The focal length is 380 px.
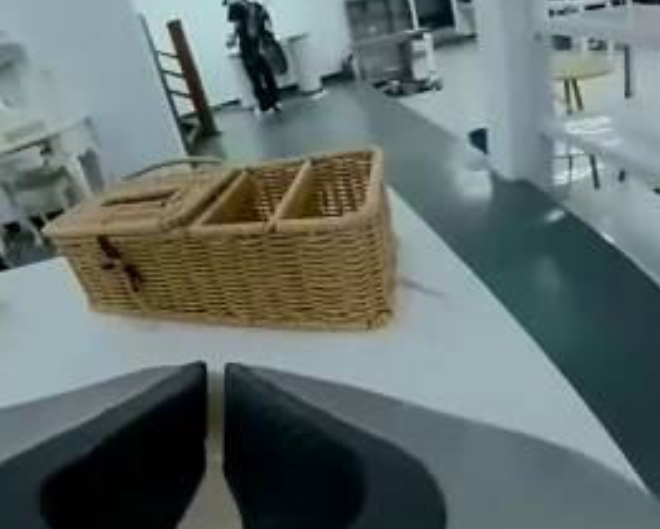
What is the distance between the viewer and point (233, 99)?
14.012 ft

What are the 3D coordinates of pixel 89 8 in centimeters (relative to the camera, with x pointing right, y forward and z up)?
(-149.0, 174.2, 163.7)

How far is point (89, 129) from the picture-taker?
212.1 centimetres

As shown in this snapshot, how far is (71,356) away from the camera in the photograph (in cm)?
28.8

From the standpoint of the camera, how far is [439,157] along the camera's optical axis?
2.26m

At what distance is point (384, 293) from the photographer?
268 mm

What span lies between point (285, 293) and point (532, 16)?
66.94 inches

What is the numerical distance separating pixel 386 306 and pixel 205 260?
0.434 ft

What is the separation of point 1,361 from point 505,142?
193.6 centimetres

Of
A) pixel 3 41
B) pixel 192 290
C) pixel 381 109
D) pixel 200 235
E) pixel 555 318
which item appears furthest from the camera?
pixel 381 109

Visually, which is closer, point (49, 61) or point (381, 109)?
point (49, 61)

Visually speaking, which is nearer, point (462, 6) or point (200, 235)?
point (200, 235)

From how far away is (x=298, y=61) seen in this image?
403.6cm

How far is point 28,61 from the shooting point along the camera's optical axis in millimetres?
1772

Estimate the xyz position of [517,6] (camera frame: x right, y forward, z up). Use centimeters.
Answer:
(81.6, 130.6, 97.0)

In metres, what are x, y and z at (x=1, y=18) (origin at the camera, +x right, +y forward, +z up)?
(-2.130, 1.545, 1.597)

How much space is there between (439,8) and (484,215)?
4007mm

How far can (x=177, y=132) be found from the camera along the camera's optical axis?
7.757ft

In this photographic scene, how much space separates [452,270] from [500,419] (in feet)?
0.43

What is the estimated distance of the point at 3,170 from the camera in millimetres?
1847

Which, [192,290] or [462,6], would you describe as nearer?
[192,290]

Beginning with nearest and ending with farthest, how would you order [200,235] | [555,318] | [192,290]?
[200,235], [192,290], [555,318]

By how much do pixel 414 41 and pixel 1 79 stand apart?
436.5cm
